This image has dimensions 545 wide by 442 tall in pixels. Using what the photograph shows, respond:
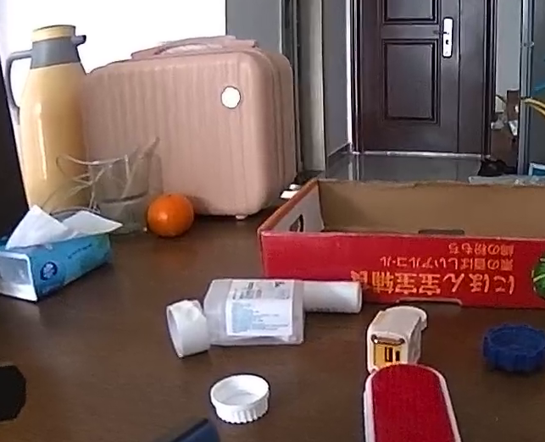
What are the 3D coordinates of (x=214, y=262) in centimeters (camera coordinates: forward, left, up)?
(75.1, 6.9, -4.8)

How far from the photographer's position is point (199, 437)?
0.119 meters

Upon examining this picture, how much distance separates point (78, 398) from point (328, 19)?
4.492 metres

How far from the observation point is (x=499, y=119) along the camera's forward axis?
4555 mm

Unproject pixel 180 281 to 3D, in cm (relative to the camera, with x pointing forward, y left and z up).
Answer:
(70.5, 10.4, -6.6)

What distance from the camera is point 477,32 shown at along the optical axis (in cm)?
470.5

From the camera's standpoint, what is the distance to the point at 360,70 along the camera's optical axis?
16.871 ft

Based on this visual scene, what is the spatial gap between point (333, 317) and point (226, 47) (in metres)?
0.499

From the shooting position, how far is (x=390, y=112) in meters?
5.157

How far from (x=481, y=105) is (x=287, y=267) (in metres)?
4.664

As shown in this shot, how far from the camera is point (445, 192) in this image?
2.525ft

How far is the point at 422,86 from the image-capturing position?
4994mm

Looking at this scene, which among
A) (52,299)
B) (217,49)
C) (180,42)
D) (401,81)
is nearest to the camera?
(52,299)

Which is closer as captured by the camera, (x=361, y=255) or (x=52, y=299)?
(x=361, y=255)

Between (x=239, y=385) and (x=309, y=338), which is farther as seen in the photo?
(x=309, y=338)

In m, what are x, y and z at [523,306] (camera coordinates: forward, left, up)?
(0.551, -0.232, -0.079)

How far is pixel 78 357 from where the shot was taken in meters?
0.548

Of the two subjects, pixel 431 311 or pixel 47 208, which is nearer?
pixel 431 311

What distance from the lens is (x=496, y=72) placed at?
4740mm

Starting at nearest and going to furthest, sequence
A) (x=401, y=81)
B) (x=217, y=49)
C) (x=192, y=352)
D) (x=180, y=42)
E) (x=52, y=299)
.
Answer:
(x=192, y=352)
(x=52, y=299)
(x=217, y=49)
(x=180, y=42)
(x=401, y=81)

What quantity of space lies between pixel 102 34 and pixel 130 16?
0.704 ft

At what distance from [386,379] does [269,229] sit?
9.88 inches

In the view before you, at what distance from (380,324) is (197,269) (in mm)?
321
